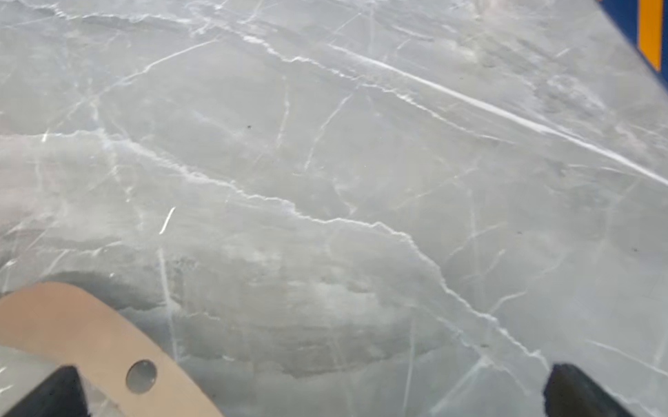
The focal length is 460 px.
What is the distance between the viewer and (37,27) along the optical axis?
23.2 centimetres

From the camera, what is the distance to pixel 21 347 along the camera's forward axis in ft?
0.52

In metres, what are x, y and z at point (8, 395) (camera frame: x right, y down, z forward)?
(-0.105, 0.055, 0.159)

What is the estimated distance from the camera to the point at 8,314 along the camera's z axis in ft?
0.53

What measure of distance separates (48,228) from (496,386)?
177mm

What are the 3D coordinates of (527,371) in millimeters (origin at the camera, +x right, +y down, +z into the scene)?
(70, 53, 185)

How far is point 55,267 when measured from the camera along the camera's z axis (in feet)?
0.58

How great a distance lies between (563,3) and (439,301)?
0.23 meters

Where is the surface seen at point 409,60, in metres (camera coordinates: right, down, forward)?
(0.042, -0.079, 0.256)

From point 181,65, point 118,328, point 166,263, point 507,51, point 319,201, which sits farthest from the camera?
point 507,51

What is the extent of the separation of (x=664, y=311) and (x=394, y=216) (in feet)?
0.37

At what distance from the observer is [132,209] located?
19.2 centimetres

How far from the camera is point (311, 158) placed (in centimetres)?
21.6

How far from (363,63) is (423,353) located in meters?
0.14

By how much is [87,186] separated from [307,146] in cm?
9.7

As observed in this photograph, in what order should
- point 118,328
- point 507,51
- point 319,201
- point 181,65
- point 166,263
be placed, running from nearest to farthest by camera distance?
point 118,328, point 166,263, point 319,201, point 181,65, point 507,51

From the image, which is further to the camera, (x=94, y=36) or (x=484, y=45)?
(x=484, y=45)

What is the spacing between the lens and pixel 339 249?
197mm

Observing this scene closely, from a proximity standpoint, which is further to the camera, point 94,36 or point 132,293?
point 94,36

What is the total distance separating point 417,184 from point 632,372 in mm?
102

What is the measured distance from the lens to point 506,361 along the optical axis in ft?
0.61

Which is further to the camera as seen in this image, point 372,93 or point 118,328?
point 372,93

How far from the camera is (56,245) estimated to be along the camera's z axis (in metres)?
0.18
